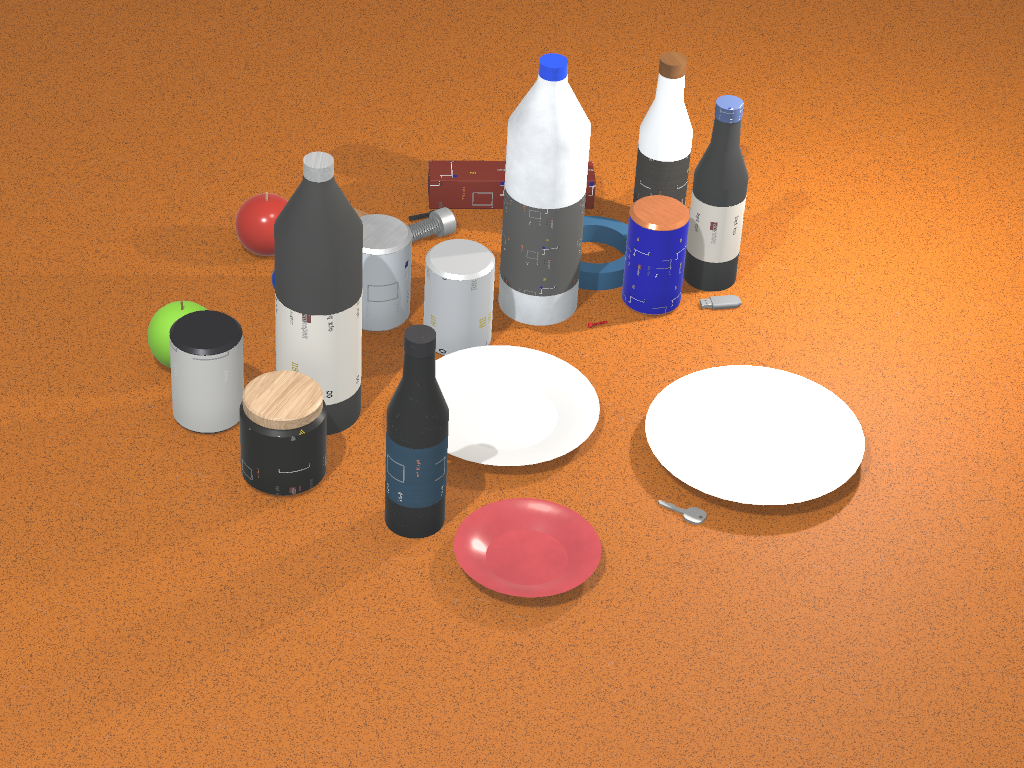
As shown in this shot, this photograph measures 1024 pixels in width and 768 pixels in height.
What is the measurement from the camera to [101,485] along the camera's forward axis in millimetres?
2531

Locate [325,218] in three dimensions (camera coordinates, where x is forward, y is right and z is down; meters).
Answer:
(2.459, -0.182, -0.161)

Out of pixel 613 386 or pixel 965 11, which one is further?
pixel 965 11

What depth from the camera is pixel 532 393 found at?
8.770 feet

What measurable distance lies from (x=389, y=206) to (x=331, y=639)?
2.376 feet

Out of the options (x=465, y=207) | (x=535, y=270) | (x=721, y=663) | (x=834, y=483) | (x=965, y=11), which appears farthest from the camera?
(x=965, y=11)

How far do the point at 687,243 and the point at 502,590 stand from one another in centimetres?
58.5

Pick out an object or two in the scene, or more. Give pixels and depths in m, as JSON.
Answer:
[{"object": "bottle", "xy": [321, 290], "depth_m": 2.493}]

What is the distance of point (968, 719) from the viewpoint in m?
2.33

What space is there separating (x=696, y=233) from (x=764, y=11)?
64.3 centimetres

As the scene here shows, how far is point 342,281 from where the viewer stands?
249.6 centimetres

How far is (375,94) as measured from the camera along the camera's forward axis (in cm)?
313.3

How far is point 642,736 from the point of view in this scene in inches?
90.30

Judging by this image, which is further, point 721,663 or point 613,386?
point 613,386

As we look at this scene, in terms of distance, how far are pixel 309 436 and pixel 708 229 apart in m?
0.56

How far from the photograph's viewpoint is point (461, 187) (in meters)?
2.92

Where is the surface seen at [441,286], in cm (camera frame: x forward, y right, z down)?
(266.5, -7.5, -10.3)

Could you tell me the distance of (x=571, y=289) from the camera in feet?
9.07
